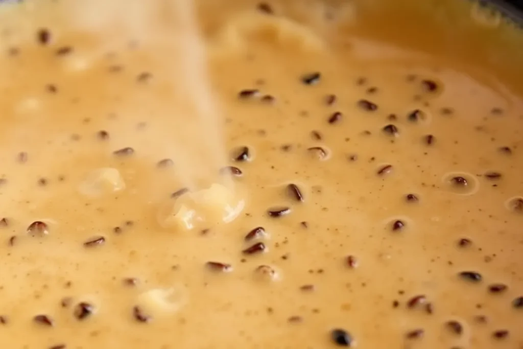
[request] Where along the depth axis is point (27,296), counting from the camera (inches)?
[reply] 10.4
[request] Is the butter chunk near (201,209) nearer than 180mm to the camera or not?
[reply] no
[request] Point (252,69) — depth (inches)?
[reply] 12.7
